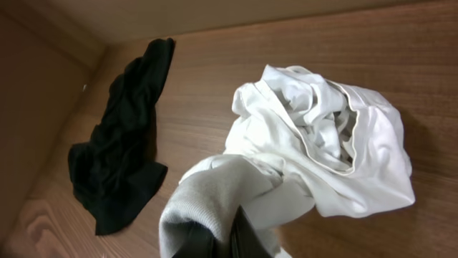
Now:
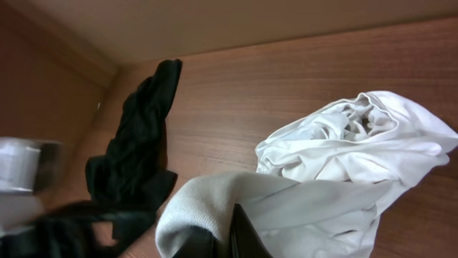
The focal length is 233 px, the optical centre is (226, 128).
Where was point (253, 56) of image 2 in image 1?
[255, 37]
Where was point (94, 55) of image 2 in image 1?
[78, 32]
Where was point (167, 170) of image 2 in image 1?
[156, 162]
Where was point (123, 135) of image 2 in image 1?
[109, 121]
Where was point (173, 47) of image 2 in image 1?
[165, 25]
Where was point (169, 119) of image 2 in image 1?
[159, 105]
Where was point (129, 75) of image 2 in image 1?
[117, 55]
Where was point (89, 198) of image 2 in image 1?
[71, 189]
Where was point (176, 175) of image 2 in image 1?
[166, 168]
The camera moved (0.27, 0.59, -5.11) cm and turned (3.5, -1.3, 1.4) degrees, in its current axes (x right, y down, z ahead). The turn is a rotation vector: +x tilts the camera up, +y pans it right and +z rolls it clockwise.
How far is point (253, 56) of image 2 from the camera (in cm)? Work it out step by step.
Same point in image 1: (255, 37)
Lens distortion: small
With the camera's turn undone = (255, 37) rotated by (-3.5, 1.3, -1.4) degrees = (258, 52)
Parallax in x = 258 - 253 = 5 px, too small to triangulate
Depth ~ 52.3 cm
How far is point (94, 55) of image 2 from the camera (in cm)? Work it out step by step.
Same point in image 1: (78, 32)
Lens distortion: small
With the camera's turn undone = (78, 32) rotated by (-3.5, 1.3, -1.4) degrees = (86, 53)
Parallax in x = 86 - 94 = -8 px, too small to triangulate
Depth ~ 85.3 cm
